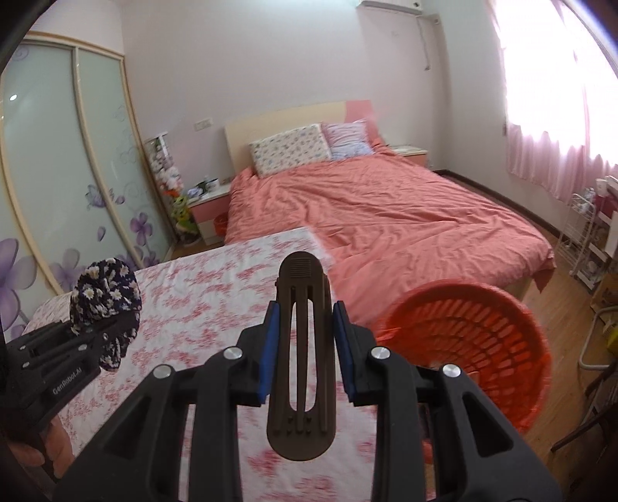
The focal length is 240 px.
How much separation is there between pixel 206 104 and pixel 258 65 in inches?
24.95

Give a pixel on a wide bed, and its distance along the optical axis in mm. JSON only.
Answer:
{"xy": [386, 216], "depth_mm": 1069}

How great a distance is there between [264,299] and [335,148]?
1.978 metres

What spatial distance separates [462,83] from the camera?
5.827ft

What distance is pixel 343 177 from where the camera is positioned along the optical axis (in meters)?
1.638

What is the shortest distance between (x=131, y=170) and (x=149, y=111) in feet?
2.184

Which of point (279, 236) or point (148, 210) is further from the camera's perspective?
point (148, 210)

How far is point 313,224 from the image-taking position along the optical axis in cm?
110.9

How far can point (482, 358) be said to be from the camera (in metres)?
0.324

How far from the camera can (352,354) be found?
79mm

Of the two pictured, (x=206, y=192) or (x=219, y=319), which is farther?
(x=206, y=192)

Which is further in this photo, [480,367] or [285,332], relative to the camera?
[480,367]

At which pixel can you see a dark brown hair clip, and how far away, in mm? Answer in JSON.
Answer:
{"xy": [301, 348], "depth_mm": 105}

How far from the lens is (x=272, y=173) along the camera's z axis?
1.941 m

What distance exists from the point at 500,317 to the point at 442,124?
3.053m

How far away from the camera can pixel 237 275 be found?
1.434 feet

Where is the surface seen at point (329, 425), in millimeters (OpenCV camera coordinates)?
(9, 74, 81)

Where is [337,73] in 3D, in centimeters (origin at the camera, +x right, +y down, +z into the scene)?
(29.8, -180.2, 188.8)

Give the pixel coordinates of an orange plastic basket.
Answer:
[514, 371]

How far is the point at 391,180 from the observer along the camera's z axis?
1446mm
